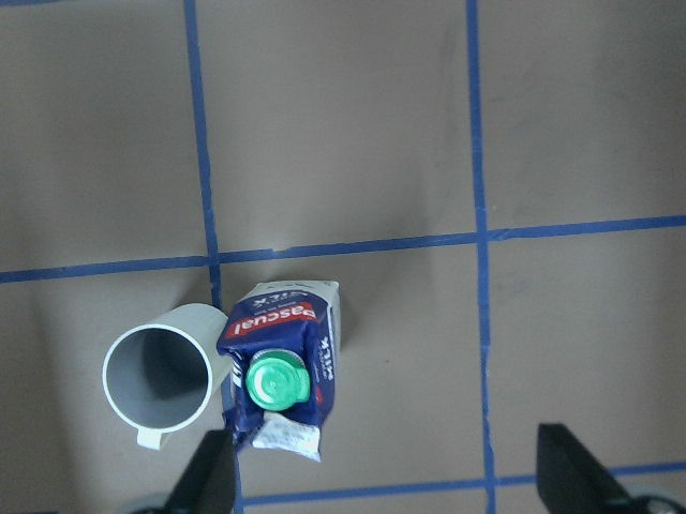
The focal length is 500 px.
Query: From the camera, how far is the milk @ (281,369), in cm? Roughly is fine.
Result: 27 centimeters.
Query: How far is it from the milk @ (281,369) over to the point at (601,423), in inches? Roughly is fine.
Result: 14 inches.
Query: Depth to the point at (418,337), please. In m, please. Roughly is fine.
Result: 0.46 meters.
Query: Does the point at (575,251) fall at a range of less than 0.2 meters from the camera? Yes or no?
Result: No.
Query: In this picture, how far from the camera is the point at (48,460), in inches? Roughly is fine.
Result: 19 inches.
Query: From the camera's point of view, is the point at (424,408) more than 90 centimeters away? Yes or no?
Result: No.
